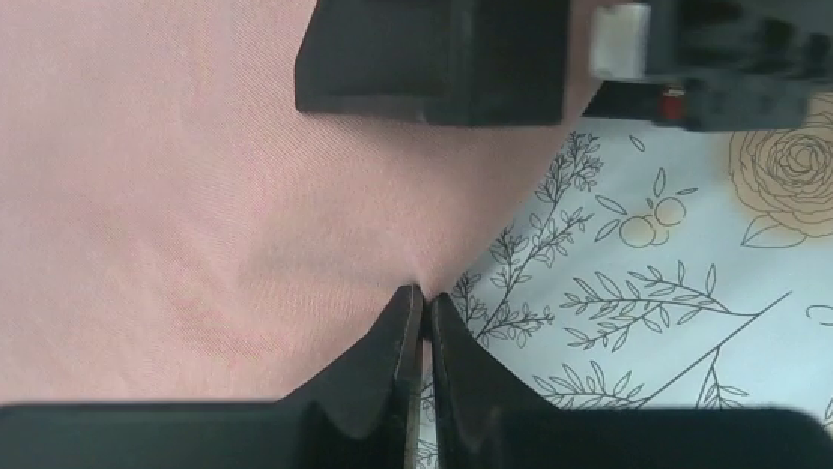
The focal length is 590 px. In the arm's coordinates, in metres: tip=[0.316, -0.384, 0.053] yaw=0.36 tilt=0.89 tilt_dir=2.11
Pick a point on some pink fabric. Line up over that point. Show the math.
Pink fabric: pixel (175, 235)
Where the gripper would land: (432, 298)
Offset right in the picture ≈ -0.081 m
Offset up in the picture ≈ 0.017 m
Picture right, in the arm's axes = (cos(yaw), sin(yaw)) = (cos(0.36), sin(0.36)) = (0.936, 0.352)
Picture up, in the arm's axes = (-sin(yaw), cos(yaw)) = (-0.352, 0.936)
Move = offset right * picture right + offset up * picture up = -0.081 * (0.936, 0.352) + 0.017 * (-0.352, 0.936) = (-0.082, -0.013) m
New position = tip + move = (0.316, -0.384) + (-0.082, -0.013) = (0.234, -0.397) m
Distance to move = sqrt((-0.082)^2 + (-0.013)^2) = 0.083 m
Lined up before the move (within 0.02 m)? 0.083 >= 0.02, so no
